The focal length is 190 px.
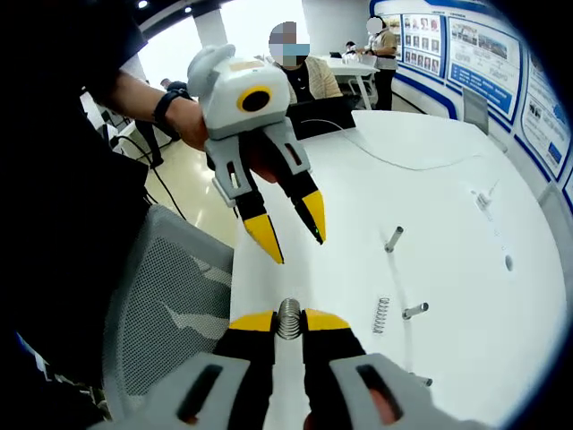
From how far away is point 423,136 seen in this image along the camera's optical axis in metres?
0.47

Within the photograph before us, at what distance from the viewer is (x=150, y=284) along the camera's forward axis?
199 mm

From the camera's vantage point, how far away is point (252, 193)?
0.16m

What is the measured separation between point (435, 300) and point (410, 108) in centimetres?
334.4

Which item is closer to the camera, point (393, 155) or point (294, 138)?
point (294, 138)

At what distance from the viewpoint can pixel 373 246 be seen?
292 millimetres

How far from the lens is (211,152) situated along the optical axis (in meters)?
0.15

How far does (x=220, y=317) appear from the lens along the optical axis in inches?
11.12

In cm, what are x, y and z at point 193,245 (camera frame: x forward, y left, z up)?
(27.1, 15.3, -3.7)

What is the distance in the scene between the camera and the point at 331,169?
418 millimetres

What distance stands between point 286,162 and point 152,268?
0.23 meters

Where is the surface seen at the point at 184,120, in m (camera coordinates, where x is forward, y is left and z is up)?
(0.166, 0.119, 0.114)

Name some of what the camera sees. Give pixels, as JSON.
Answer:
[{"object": "spring", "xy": [287, 310]}]

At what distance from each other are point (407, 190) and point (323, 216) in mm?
293

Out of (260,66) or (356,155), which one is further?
(356,155)

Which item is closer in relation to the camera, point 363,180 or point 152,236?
point 152,236

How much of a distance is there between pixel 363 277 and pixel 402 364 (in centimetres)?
15.6

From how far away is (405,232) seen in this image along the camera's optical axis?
29.6cm
